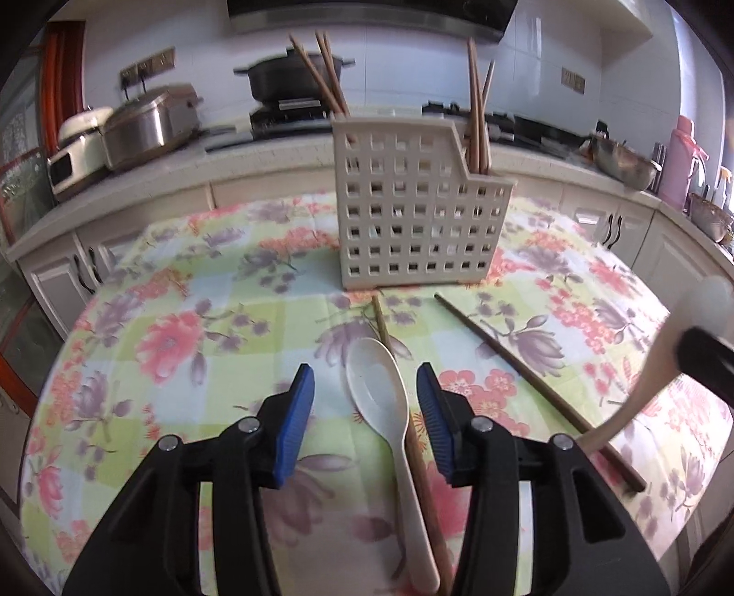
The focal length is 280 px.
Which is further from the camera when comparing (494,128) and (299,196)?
(494,128)

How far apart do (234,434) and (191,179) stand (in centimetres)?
45.5

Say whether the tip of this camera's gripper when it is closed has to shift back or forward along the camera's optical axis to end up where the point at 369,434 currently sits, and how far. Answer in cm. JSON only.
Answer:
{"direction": "forward", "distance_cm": 2.7}

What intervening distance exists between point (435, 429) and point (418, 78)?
109.7cm

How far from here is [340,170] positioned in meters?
0.181

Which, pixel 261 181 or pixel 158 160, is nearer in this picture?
pixel 261 181

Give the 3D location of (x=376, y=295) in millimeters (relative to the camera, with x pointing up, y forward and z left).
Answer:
(5, 252, -10)

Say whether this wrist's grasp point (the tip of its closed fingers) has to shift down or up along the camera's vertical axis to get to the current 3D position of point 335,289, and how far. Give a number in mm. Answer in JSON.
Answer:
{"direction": "up", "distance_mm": 46}

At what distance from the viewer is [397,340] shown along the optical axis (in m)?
0.214

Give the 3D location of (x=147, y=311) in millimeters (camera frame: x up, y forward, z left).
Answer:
(-10, 235, 230)

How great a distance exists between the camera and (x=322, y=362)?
0.648 feet

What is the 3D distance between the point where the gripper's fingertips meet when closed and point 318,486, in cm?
7.2

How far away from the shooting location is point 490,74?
0.209m

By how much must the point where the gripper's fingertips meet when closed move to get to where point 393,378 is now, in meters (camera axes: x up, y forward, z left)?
(-0.017, 0.054, -0.019)

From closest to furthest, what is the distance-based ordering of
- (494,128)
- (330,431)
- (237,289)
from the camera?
1. (330,431)
2. (237,289)
3. (494,128)

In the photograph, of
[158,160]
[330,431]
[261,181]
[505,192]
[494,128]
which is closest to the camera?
[330,431]

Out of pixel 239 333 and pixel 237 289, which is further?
pixel 237 289

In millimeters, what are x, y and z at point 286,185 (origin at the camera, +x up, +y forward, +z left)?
(192, 429, 131)

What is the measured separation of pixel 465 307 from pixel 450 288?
28 mm

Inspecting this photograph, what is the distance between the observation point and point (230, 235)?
34.8 cm

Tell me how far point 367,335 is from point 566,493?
0.180 metres

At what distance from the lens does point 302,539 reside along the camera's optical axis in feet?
0.348

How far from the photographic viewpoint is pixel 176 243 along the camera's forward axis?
0.343 m

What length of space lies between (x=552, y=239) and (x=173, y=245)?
0.571m

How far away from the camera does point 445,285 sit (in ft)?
0.868

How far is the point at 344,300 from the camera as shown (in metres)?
0.249

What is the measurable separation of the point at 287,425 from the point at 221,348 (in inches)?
5.91
